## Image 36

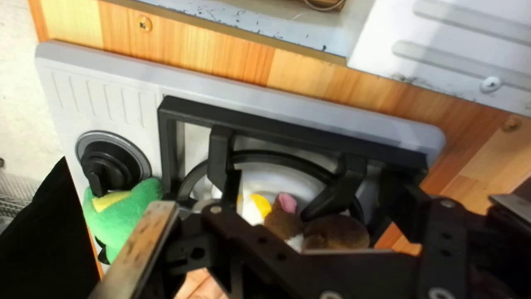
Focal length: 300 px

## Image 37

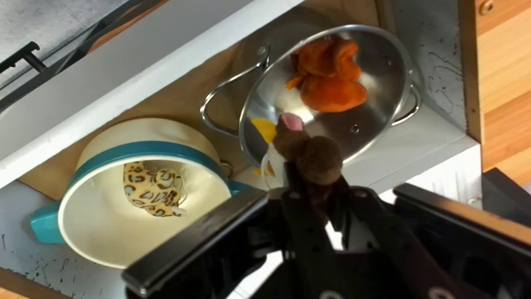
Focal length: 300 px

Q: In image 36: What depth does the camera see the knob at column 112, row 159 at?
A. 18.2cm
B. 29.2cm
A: A
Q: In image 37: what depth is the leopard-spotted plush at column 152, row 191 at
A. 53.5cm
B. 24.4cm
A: B
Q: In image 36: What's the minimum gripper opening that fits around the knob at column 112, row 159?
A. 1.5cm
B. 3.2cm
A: B
